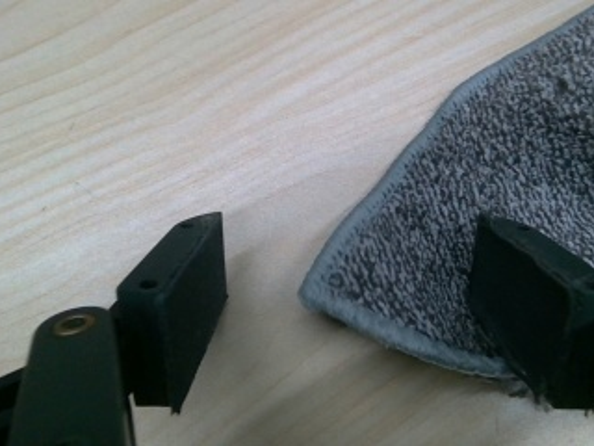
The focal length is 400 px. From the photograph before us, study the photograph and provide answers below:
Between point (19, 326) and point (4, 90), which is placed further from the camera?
point (4, 90)

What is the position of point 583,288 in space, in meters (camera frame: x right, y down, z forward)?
(0.046, 0.011, 0.062)

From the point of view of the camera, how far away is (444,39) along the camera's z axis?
133 millimetres

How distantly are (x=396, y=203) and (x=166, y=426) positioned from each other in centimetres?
7.8

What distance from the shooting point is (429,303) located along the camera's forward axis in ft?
0.295

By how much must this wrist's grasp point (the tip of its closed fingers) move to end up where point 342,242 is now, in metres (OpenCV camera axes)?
(-0.005, 0.002, -0.018)

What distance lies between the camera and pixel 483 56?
0.130 metres

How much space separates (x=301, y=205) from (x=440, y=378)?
0.190 feet

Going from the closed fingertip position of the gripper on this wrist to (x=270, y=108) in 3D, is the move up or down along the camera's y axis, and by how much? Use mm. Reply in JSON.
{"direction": "up", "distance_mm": 38}

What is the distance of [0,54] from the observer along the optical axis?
0.456 feet

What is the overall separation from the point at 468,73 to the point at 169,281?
0.114 metres

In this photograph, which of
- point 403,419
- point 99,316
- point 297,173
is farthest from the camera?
point 297,173

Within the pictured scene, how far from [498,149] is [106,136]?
113mm

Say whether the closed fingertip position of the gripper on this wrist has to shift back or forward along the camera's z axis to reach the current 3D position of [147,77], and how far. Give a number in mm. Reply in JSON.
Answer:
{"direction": "forward", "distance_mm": 22}

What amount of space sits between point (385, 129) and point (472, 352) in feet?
0.225

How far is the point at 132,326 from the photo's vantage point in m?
0.066

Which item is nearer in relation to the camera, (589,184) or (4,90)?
(589,184)

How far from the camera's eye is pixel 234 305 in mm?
107

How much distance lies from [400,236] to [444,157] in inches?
0.97

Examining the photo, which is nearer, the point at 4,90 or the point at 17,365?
the point at 17,365

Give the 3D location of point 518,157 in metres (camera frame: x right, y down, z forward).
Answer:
(0.057, -0.017, 0.100)

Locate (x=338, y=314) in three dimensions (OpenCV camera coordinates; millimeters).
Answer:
(10, 22, 94)

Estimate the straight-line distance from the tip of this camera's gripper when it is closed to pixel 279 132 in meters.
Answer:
0.038

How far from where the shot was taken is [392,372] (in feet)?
0.327

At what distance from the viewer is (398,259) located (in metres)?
0.093

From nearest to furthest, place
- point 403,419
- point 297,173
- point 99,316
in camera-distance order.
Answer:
1. point 99,316
2. point 403,419
3. point 297,173

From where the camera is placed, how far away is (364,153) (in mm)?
120
